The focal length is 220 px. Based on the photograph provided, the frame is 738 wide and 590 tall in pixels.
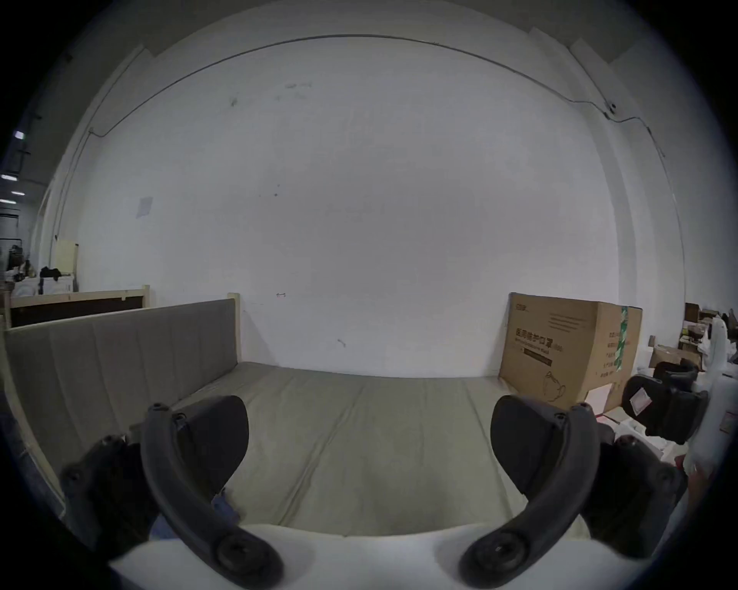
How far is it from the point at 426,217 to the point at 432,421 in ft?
3.11

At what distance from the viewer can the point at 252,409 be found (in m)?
0.65

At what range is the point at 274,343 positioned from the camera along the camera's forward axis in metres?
1.10

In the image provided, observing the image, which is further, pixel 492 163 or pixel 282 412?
pixel 492 163

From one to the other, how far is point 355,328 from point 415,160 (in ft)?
3.21

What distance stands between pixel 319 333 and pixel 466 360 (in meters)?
0.81

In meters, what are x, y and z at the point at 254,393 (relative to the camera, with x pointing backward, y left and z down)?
(-0.767, 0.475, 0.402)

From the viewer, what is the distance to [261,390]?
799 millimetres

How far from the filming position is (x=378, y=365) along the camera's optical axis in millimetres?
1107

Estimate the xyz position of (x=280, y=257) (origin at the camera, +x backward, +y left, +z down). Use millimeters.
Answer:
(-1079, 465, -205)

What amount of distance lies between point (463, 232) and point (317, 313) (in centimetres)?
88.4

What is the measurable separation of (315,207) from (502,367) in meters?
1.39

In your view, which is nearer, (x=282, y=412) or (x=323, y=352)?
(x=282, y=412)

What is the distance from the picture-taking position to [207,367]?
2.528 feet

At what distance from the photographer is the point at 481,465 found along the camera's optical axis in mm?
436

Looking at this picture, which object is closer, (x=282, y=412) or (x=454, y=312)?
(x=282, y=412)

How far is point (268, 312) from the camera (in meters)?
1.09

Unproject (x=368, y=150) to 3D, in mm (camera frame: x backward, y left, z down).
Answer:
(-1050, 7, -813)

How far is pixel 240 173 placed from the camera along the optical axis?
105.0 cm

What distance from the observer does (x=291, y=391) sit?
0.85 meters

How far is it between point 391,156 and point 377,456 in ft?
4.41
